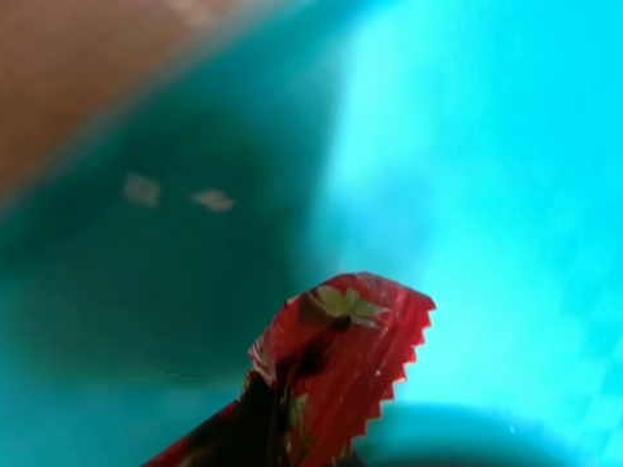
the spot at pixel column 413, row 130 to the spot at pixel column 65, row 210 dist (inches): 3.8
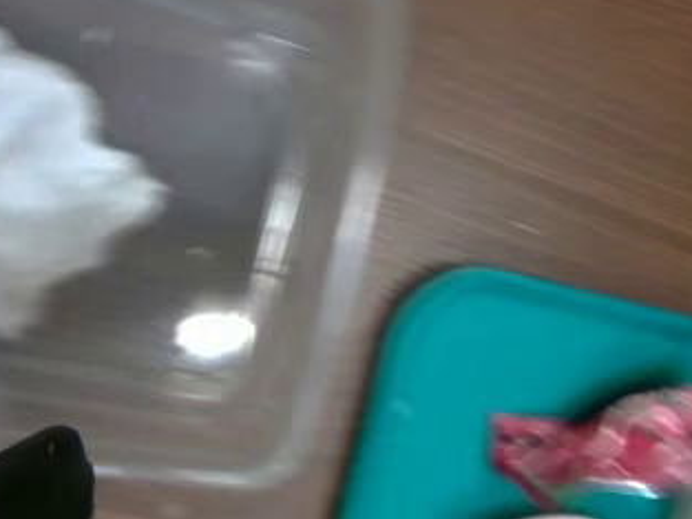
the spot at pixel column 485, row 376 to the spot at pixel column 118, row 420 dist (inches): 6.9
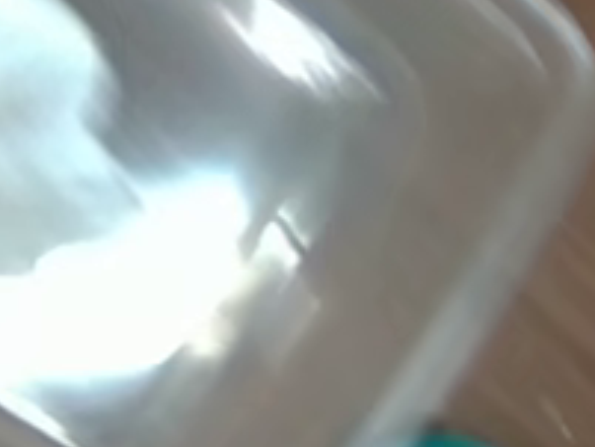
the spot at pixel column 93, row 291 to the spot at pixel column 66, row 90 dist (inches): 2.6
